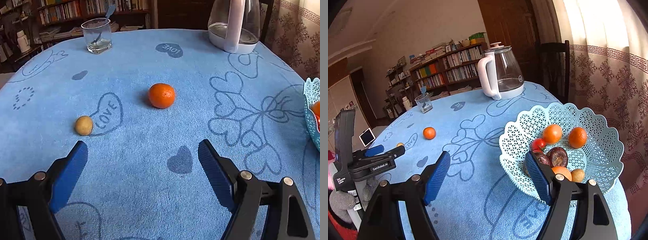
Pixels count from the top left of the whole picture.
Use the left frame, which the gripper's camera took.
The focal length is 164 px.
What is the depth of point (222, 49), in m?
0.378
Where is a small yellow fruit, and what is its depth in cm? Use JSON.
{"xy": [84, 125], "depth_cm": 19.9}
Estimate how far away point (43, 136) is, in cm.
20.3
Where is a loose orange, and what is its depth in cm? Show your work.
Location: (162, 95)
Edge pixels: (147, 94), (175, 97)
Span in the image = √((175 - 147)² + (97 - 94)²) = 28 px
True span ≈ 3.9 cm
Distance from the camera = focal length × true span / span in the image = 164 × 3.9 / 28 = 22.8 cm
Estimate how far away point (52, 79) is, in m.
0.309
